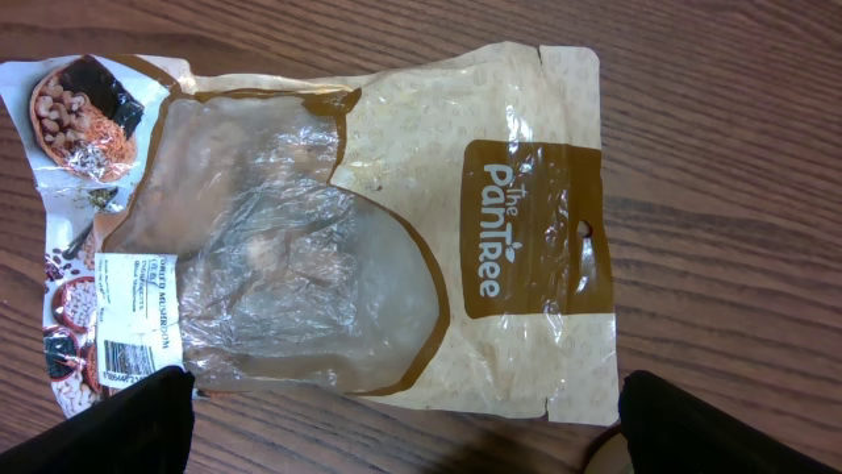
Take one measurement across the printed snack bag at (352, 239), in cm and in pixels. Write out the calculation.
Actual span ≈ 21.5 cm
Opposite edges: (48, 248), (603, 232)
Span in pixels = √((603 − 48)² + (248 − 232)²) = 555 px
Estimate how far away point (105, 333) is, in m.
0.154
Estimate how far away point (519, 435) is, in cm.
18.2
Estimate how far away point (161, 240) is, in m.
0.150
